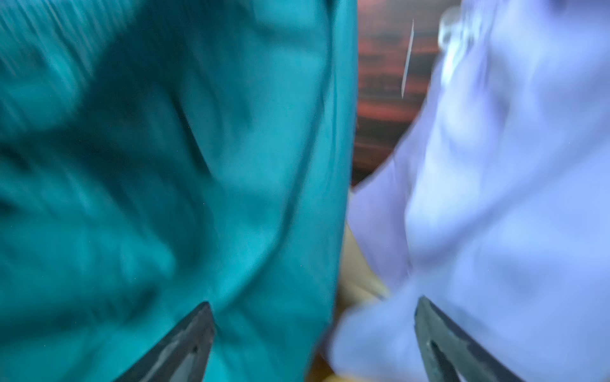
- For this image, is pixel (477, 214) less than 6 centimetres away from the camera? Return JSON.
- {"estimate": false}
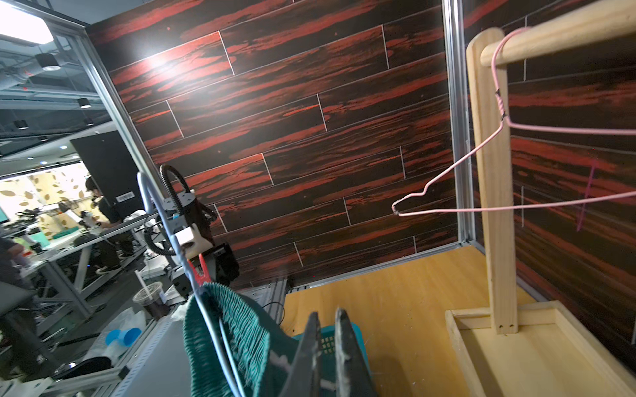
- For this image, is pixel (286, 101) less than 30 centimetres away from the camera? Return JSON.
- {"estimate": false}
